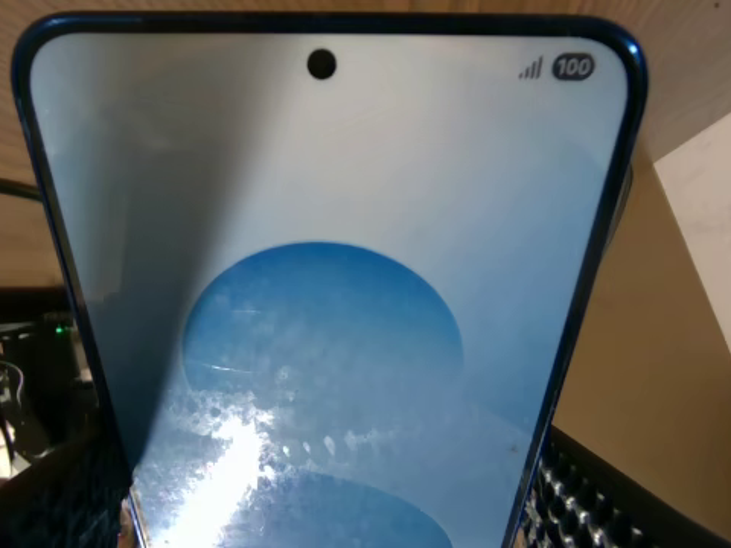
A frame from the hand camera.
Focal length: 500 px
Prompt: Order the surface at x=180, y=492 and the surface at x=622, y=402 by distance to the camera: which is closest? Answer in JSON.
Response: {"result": "surface at x=180, y=492"}

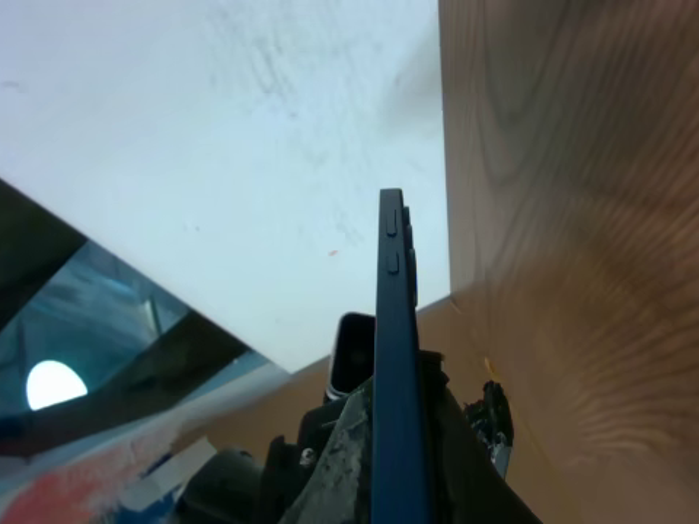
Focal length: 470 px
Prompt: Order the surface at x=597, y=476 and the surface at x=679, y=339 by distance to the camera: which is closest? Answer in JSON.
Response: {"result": "surface at x=679, y=339"}

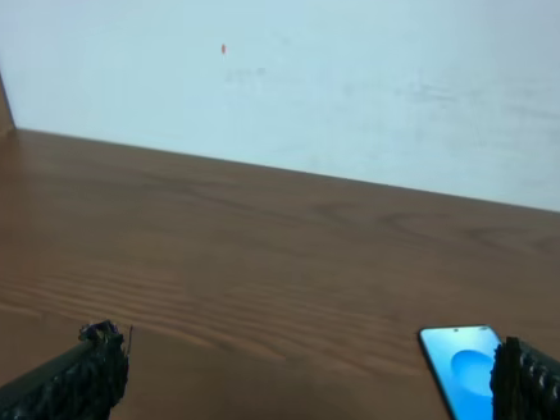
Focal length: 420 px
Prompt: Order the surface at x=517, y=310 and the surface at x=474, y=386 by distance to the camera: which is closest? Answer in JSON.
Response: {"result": "surface at x=474, y=386"}

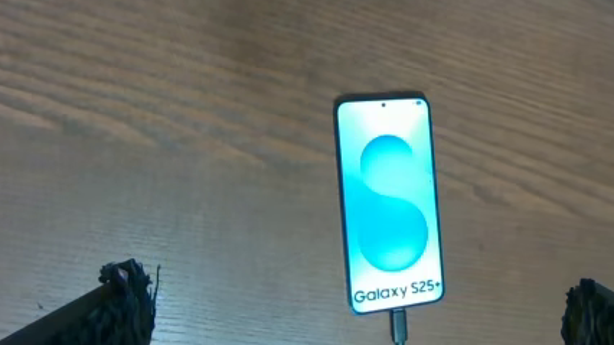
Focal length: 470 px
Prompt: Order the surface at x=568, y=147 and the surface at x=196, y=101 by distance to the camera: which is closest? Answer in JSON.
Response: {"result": "surface at x=196, y=101"}

